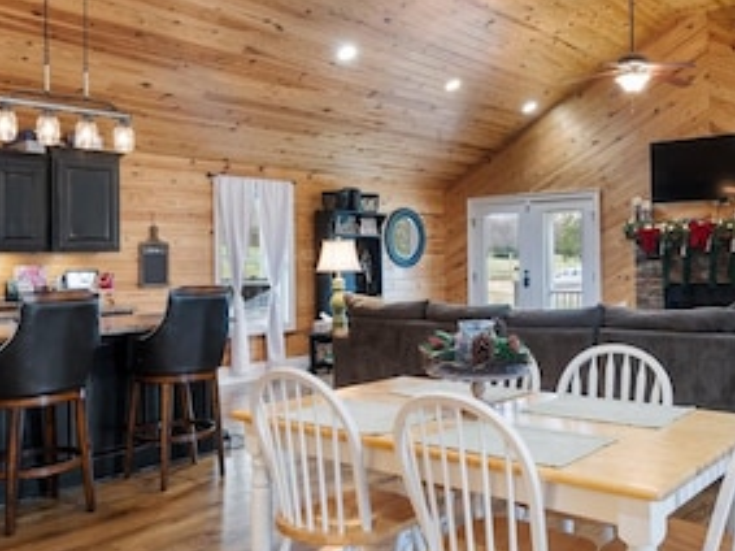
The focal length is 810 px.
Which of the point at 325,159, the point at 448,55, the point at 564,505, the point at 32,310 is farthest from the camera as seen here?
the point at 325,159

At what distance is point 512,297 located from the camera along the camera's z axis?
1012 cm

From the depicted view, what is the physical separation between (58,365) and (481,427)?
2647 millimetres

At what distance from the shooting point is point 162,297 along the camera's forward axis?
7762 millimetres

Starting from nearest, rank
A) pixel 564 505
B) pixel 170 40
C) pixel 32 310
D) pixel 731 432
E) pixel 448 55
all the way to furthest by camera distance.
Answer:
pixel 564 505
pixel 731 432
pixel 32 310
pixel 170 40
pixel 448 55

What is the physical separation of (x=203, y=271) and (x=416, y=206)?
3.19 metres

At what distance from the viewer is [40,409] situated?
175 inches

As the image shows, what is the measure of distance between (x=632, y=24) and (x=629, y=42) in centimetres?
92

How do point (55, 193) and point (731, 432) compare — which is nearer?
point (731, 432)

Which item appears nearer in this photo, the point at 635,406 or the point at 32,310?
the point at 635,406

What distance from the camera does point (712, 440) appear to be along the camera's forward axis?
91.0 inches

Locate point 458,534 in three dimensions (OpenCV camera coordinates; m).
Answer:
(0.27, 0.76, 2.39)

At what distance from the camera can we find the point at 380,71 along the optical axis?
735 centimetres

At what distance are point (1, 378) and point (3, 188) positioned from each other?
9.84ft

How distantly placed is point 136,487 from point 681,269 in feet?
19.0

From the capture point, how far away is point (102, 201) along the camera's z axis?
7.03 metres

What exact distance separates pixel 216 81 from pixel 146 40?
0.86 metres

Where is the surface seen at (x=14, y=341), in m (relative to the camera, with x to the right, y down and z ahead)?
(-1.62, 0.30, 3.95)

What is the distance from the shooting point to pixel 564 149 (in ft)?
31.3

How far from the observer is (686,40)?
8.41 metres

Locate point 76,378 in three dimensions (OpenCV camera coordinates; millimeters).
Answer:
(-1421, 502, 4199)

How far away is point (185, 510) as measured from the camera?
4249 millimetres

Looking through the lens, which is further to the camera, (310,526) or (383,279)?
(383,279)
